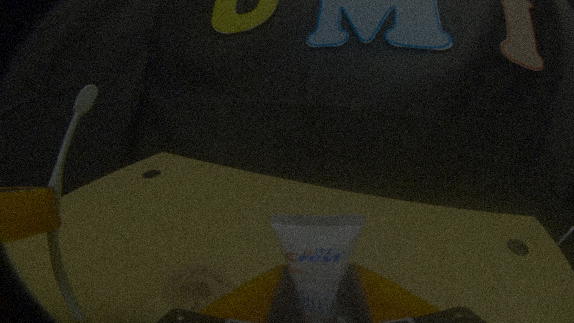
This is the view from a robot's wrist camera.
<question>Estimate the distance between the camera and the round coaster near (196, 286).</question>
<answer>Seen from the camera, the round coaster near (196, 286) lies at a depth of 20.7 cm.</answer>
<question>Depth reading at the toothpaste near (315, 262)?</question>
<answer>The distance from the camera to the toothpaste near (315, 262) is 11.1 cm.</answer>
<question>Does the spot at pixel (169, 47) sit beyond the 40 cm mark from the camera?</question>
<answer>Yes.</answer>
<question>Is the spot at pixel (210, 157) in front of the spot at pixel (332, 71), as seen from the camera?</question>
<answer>No.</answer>
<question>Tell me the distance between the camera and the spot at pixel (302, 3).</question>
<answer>The camera sees the spot at pixel (302, 3) at a depth of 50.3 cm.</answer>
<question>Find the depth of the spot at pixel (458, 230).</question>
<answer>The picture puts the spot at pixel (458, 230) at a depth of 29.2 cm.</answer>
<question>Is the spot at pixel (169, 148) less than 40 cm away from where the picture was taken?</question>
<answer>No.</answer>
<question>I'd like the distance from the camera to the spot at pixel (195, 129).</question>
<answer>Relative to the camera, the spot at pixel (195, 129) sits at a depth of 76.6 cm.</answer>
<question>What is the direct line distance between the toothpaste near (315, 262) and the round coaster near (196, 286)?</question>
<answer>Between the toothpaste near (315, 262) and the round coaster near (196, 286), the distance is 18.6 cm.</answer>
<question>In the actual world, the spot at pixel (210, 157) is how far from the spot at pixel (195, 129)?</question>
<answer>The spot at pixel (210, 157) and the spot at pixel (195, 129) sit about 12.7 cm from each other.</answer>
